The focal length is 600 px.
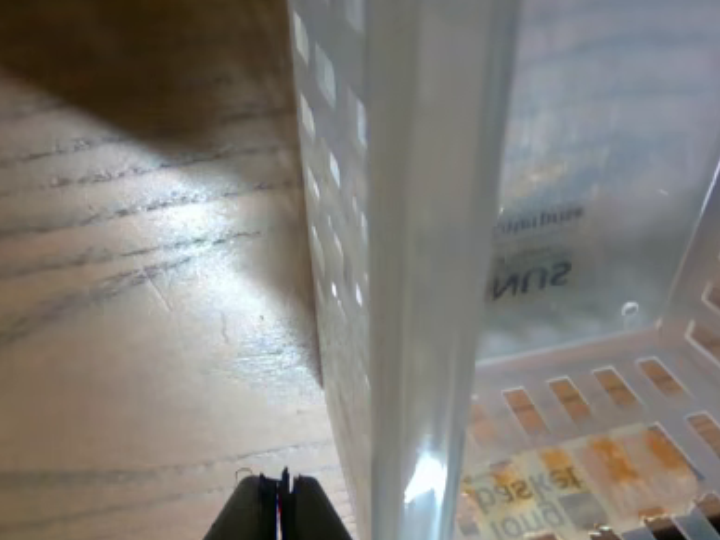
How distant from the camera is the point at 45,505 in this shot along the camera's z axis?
0.164 metres

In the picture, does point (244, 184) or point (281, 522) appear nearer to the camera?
point (281, 522)

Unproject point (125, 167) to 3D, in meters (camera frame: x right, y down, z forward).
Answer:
(-0.048, -0.021, 0.118)

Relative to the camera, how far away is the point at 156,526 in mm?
183

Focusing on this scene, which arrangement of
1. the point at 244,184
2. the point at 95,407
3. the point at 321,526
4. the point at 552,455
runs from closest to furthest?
the point at 321,526, the point at 244,184, the point at 95,407, the point at 552,455

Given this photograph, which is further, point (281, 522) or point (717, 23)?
point (717, 23)

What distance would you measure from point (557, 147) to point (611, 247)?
39 millimetres

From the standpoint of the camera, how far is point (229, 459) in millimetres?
175

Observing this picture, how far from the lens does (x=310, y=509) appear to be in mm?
76

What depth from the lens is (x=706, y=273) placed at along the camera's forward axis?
180mm

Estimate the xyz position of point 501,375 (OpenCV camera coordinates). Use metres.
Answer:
(0.041, 0.032, 0.187)

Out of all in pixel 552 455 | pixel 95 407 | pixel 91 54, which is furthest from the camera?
pixel 552 455

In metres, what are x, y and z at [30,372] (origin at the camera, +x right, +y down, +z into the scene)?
(-0.081, 0.025, 0.137)

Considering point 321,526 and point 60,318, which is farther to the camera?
point 60,318

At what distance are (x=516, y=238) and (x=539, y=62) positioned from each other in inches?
1.72

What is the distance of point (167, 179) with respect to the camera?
12.2 centimetres

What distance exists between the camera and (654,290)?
0.611ft

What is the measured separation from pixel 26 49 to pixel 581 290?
149 mm

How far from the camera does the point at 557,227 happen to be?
16.1 centimetres

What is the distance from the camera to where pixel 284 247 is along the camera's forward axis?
14.0cm

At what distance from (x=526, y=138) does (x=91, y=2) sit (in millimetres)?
95

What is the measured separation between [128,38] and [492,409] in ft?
0.472
